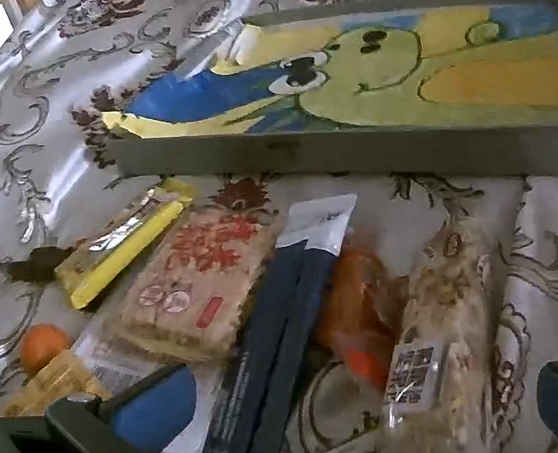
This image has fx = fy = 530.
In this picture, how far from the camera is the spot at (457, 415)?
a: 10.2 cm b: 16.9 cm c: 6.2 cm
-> b
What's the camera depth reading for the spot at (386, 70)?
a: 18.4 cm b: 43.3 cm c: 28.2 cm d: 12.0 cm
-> b
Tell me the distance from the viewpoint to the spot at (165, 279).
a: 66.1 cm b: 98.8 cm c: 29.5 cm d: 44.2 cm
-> c
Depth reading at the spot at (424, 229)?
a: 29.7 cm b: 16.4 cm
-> a
